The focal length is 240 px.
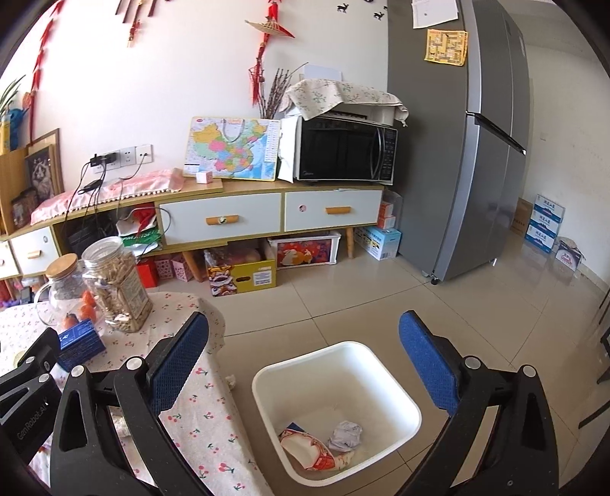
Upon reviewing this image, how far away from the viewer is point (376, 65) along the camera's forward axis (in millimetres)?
995

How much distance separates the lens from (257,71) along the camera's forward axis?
31.38 inches

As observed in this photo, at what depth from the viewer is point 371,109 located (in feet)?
2.858

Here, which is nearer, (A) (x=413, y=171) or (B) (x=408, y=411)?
(B) (x=408, y=411)

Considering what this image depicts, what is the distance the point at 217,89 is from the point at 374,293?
45.47 inches

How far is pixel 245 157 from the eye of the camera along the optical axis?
37.05 inches

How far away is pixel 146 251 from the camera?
2.378 feet

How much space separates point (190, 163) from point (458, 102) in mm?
1199

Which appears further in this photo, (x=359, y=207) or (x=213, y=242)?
(x=359, y=207)

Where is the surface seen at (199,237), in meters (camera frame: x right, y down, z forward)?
(-0.407, -0.045, 0.841)

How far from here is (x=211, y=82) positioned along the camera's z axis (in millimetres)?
799

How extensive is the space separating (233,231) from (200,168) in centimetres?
33.5

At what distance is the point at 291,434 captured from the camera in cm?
39.7

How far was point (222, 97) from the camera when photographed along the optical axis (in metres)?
0.852

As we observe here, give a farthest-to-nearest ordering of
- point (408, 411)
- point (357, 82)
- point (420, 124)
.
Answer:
point (357, 82)
point (420, 124)
point (408, 411)

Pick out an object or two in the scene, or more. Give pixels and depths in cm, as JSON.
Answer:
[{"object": "red noodle bag", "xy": [313, 450], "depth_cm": 34.0}, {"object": "microwave", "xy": [343, 148], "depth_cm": 84.8}, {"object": "grey fridge", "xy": [458, 152], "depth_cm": 77.9}, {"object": "white bin", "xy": [332, 348], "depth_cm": 40.7}]

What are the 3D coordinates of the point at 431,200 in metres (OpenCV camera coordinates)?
(0.591, -0.228, 0.974)

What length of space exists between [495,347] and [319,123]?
1113 millimetres
